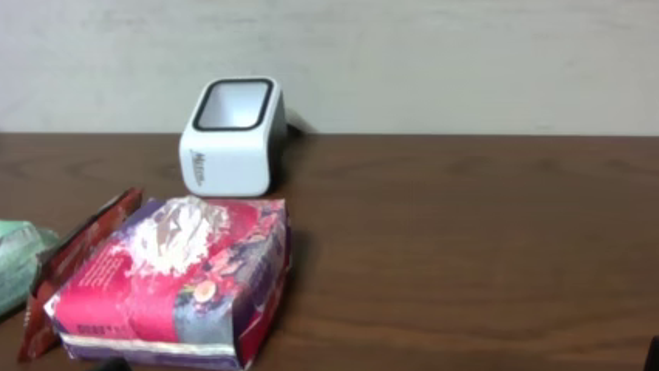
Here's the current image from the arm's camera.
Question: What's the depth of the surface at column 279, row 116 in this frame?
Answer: About 21.2 in.

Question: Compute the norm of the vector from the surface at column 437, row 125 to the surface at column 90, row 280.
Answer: Best guess: 16.5 in.

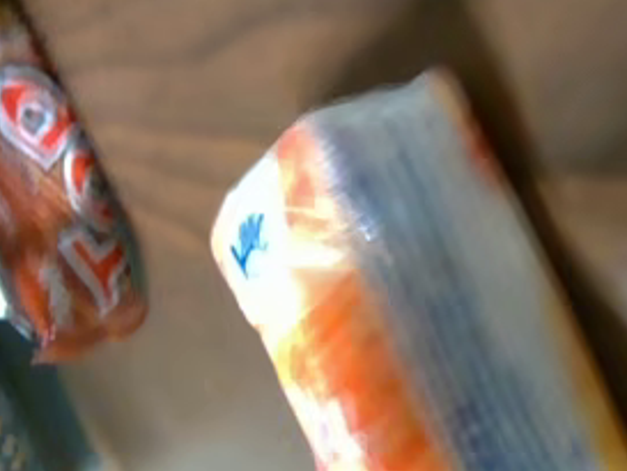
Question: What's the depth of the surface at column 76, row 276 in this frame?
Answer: About 10.8 in.

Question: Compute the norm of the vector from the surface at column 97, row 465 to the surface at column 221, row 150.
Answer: Best guess: 21.7 in.

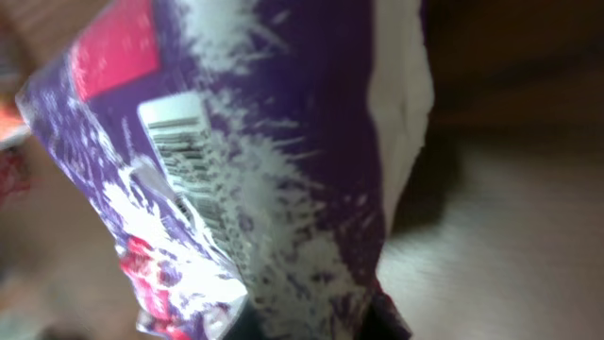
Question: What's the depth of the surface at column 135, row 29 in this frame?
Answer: About 2.6 in.

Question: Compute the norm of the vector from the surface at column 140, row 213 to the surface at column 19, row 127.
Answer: Best guess: 6.6 in.

